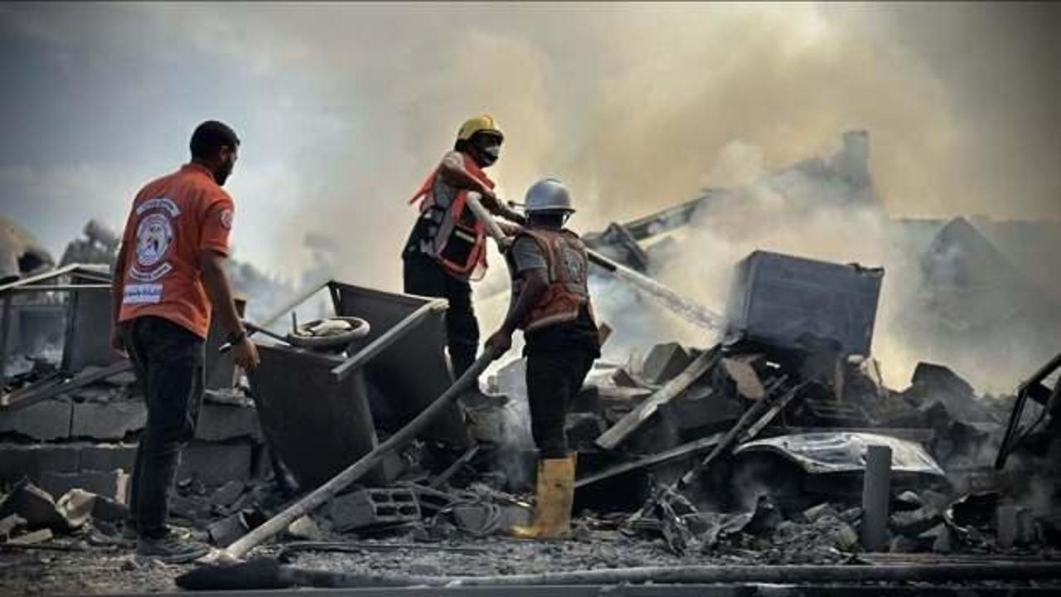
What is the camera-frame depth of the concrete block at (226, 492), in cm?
1398.4
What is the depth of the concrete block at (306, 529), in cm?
1243.7
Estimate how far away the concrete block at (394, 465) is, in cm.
1372.7
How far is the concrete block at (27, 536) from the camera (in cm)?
1180.5
